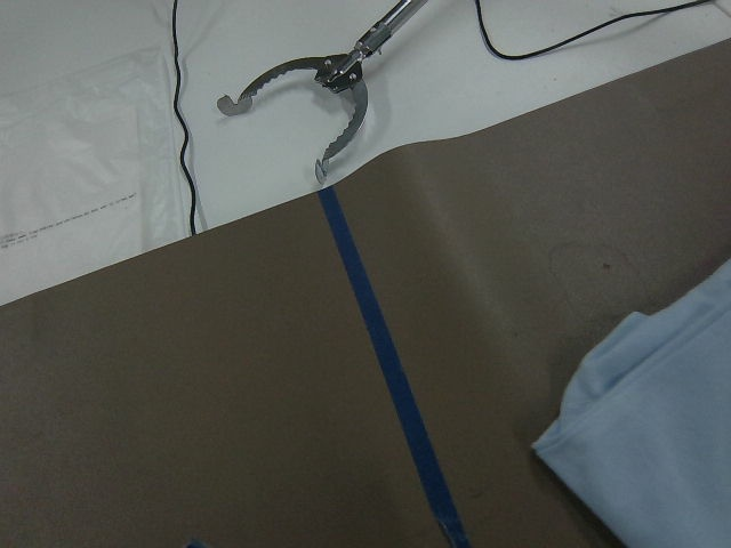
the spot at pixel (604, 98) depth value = 327 millimeters
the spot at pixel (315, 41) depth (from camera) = 575 millimeters
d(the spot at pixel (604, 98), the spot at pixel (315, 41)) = 351 millimeters
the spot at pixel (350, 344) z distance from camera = 274 millimeters
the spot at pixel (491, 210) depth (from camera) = 300 millimeters
